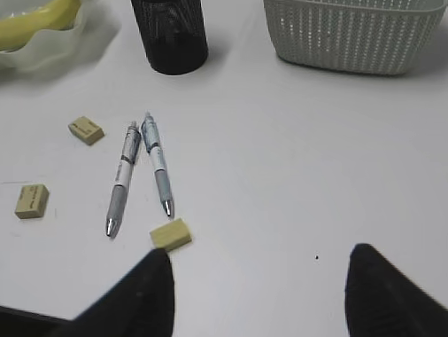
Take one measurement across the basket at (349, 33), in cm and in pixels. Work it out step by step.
Actual size: about 16.9 cm
Edge pixels: (270, 34), (431, 34)
Size in pixels = 431 - 270 = 161 px
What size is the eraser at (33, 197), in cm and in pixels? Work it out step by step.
Actual size: about 3.1 cm
Edge pixels: (28, 218), (36, 185)
Size in pixels = sqrt((36 - 28)^2 + (218 - 185)^2) = 34 px
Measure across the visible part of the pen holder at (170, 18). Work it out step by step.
Actual size: about 6.9 cm
Edge pixels: (141, 36), (203, 26)
Size in pixels = sqrt((203 - 141)^2 + (36 - 26)^2) = 63 px
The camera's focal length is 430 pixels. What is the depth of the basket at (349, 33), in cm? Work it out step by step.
Depth = focal length * actual size / size in pixels = 430 * 16.9 / 161 = 45.1 cm
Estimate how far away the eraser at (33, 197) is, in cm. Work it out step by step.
Depth = focal length * actual size / size in pixels = 430 * 3.1 / 34 = 39.2 cm
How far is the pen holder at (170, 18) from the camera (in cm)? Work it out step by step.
Depth = focal length * actual size / size in pixels = 430 * 6.9 / 63 = 47.1 cm
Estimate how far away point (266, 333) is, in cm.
32.1
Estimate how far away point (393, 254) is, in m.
0.356
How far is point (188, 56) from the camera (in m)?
0.497
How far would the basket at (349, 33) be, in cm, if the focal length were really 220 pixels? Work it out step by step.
Depth = focal length * actual size / size in pixels = 220 * 16.9 / 161 = 23.1 cm
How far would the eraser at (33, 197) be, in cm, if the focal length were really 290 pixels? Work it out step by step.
Depth = focal length * actual size / size in pixels = 290 * 3.1 / 34 = 26.4 cm
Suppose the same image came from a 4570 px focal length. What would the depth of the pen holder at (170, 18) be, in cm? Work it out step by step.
Depth = focal length * actual size / size in pixels = 4570 * 6.9 / 63 = 500.5 cm
